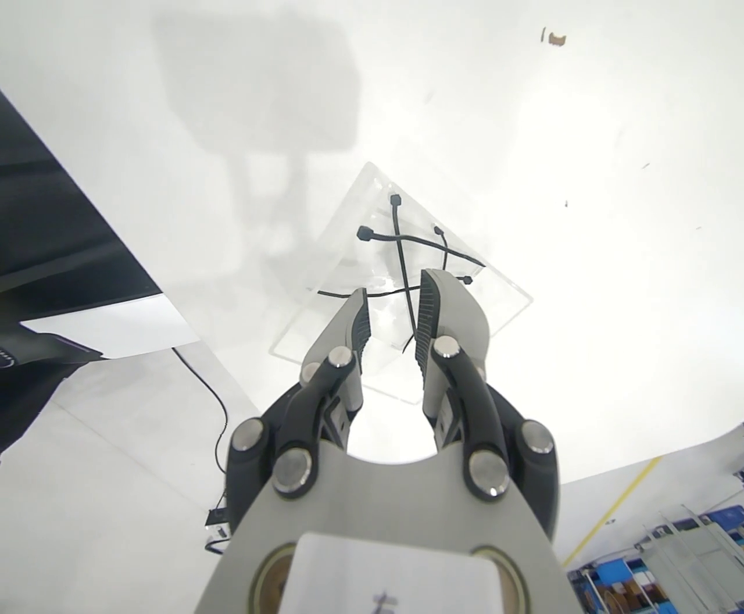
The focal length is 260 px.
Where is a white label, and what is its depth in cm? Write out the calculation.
Location: (334, 574)
Edge pixels: (289, 573), (497, 573)
Span in pixels = 497 - 289 = 208 px
True span ≈ 3.5 cm
Depth = focal length * true span / span in pixels = 260 * 3.5 / 208 = 4.4 cm
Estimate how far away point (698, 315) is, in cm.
22.4
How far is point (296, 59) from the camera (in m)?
0.101
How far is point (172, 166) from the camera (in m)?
0.112
